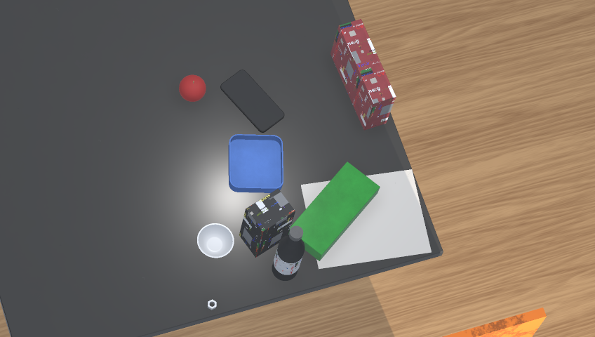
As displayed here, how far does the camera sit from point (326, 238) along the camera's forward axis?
462.7 centimetres

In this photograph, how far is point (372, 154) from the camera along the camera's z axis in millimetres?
4770

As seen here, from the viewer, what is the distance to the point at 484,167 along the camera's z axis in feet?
18.07

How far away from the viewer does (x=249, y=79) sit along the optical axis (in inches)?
189.01

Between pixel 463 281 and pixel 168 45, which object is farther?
pixel 463 281

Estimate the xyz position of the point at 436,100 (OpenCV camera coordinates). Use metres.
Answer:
(0.383, -0.187, 5.569)

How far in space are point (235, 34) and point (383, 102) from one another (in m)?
0.43

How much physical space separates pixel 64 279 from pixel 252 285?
429mm

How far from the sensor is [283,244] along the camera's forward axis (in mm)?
4478

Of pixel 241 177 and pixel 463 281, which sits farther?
pixel 463 281

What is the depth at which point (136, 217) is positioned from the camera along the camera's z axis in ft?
15.22

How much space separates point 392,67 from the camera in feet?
18.36

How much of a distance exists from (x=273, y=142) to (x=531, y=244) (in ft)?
3.30

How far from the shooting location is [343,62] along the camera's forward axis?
4780 millimetres

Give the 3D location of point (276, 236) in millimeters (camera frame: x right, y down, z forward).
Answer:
(-49, 156, 4592)

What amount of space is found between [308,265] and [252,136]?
336 mm
